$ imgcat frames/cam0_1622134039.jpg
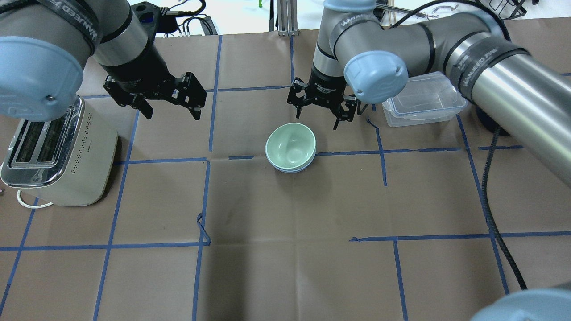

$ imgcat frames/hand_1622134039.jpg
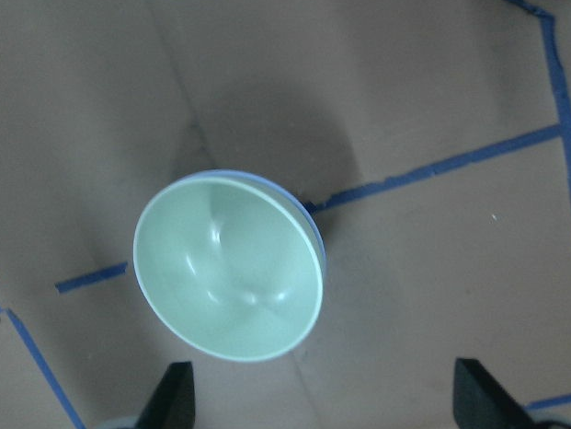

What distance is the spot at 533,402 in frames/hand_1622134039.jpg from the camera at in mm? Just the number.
367
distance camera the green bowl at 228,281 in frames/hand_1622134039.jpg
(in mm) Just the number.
345
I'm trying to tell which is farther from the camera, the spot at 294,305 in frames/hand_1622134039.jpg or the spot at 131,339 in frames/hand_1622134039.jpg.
spot at 131,339 in frames/hand_1622134039.jpg
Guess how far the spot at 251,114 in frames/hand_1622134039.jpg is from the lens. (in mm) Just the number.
314
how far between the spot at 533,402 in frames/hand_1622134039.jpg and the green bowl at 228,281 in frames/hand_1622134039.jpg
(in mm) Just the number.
287
